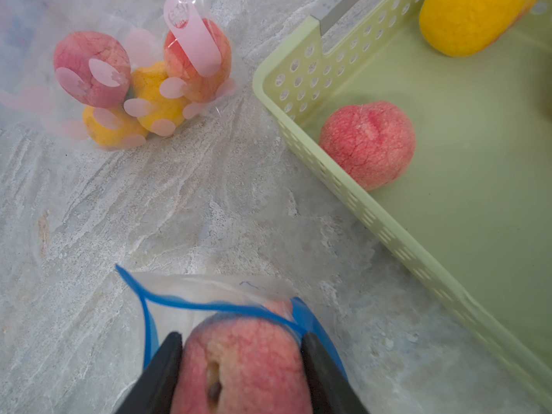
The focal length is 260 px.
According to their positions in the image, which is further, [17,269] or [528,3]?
[17,269]

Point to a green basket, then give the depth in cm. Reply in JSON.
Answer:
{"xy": [493, 228], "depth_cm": 21.7}

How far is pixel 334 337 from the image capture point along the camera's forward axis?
216mm

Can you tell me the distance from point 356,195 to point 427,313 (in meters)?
0.11

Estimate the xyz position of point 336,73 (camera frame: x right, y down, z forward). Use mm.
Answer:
(53, -113, 242)

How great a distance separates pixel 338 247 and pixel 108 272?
240 millimetres

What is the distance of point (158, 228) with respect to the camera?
0.27m

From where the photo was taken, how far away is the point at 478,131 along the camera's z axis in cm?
23.5

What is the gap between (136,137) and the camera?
260 mm

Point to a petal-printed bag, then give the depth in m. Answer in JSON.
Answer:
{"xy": [137, 86], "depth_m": 0.209}

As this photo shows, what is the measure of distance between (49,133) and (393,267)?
1.515 ft

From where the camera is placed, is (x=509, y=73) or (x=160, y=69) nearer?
(x=160, y=69)

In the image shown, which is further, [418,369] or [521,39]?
[521,39]

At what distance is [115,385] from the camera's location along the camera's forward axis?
236 mm

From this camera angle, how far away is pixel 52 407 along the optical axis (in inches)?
9.52

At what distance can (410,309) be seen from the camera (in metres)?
0.21

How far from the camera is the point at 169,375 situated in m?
0.07

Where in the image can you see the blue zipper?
(210, 303)

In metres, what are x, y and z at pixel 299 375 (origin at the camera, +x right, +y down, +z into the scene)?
(0.007, 0.050, 0.087)

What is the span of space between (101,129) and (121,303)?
6.59 inches

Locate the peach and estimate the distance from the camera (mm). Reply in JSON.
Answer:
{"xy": [242, 381], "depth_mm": 81}
